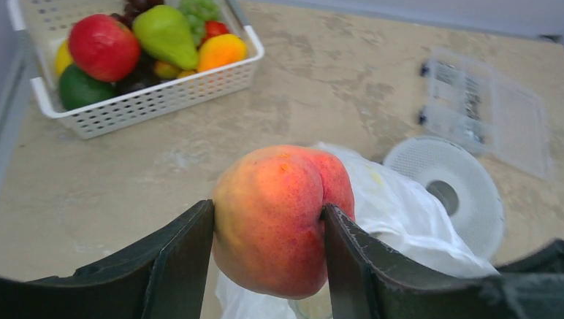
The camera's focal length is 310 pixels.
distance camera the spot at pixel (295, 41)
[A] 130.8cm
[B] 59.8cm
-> B
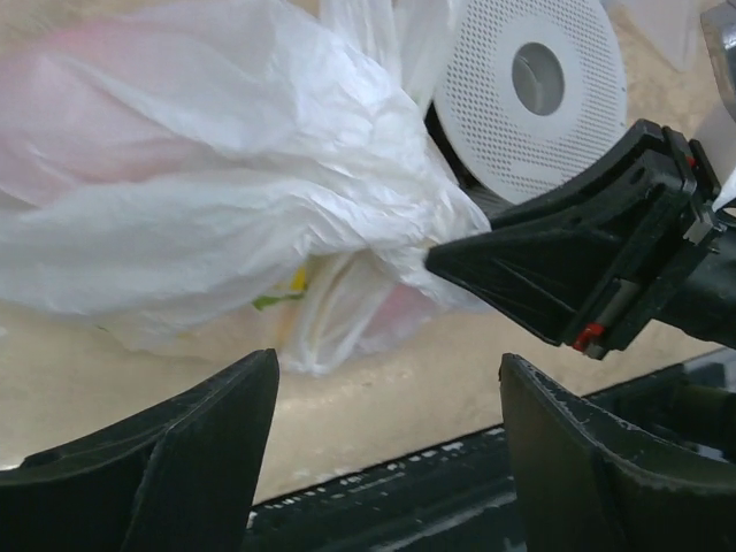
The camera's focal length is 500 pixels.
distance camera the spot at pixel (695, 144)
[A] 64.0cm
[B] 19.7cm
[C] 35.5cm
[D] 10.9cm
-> B
